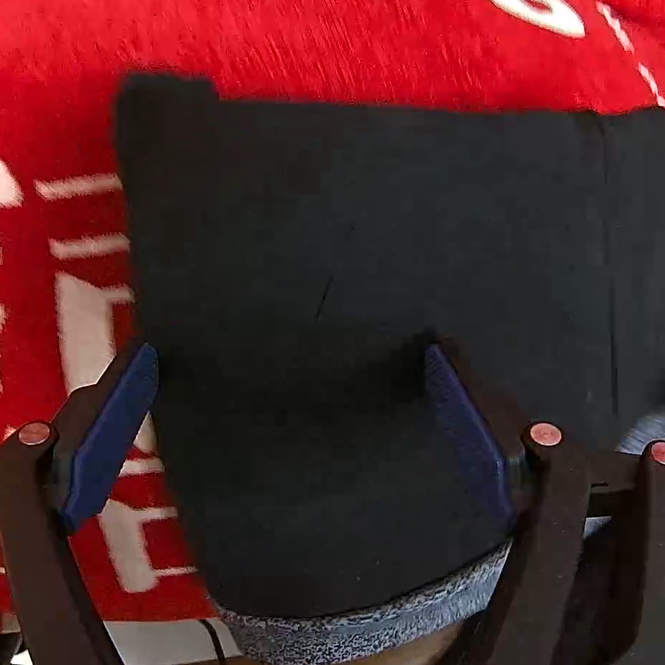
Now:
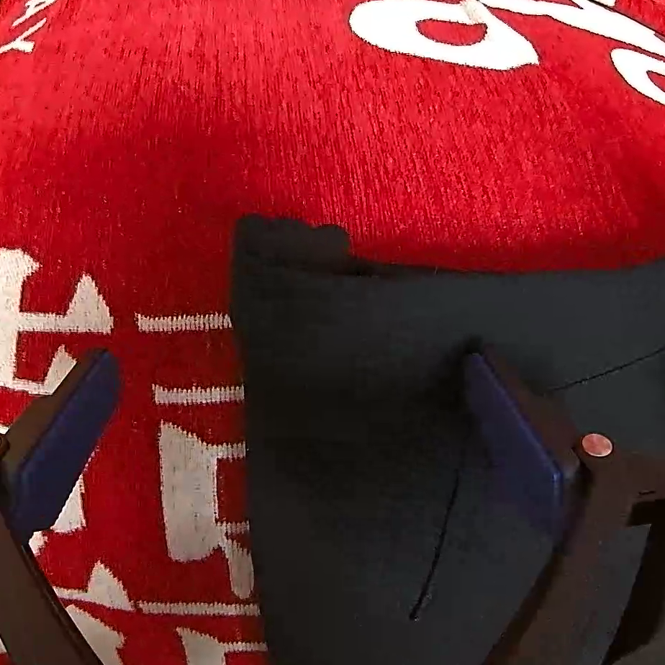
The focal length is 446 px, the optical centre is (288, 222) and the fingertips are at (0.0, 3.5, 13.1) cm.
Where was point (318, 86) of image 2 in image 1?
[196, 2]
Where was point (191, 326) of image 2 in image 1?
[85, 189]
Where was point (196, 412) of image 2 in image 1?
[91, 262]
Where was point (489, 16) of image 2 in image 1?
out of view
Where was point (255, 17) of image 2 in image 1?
out of view
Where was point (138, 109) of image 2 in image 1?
[43, 30]
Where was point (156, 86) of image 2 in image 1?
[58, 12]
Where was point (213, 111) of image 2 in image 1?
[106, 27]
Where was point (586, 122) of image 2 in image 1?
[444, 26]
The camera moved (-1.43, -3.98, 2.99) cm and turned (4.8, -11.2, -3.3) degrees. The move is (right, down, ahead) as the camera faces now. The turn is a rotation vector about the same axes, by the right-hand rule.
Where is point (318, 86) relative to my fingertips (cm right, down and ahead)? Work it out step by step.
Match in image 1: (196, 2)
Lens distortion: too large to triangulate
Depth by eye ≈ 20.4 cm
Right of the camera ≈ 1.4 cm
Down from the camera ≈ -6.5 cm
Offset = (right, down, depth) - fingertips = (1.4, -6.5, 20.4) - (0.0, 3.5, 13.1) = (1.4, -10.0, 7.3) cm
Between the fingers? no
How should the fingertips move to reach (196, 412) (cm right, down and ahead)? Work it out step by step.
Match in image 1: (91, 262)
Lens distortion: too large to triangulate
Depth by eye ≈ 14.2 cm
Right of the camera ≈ -3.2 cm
Down from the camera ≈ 6.6 cm
Offset = (right, down, depth) - fingertips = (-3.2, 6.6, 14.2) - (0.0, 3.5, 13.1) = (-3.2, 3.1, 1.1) cm
Between the fingers? no
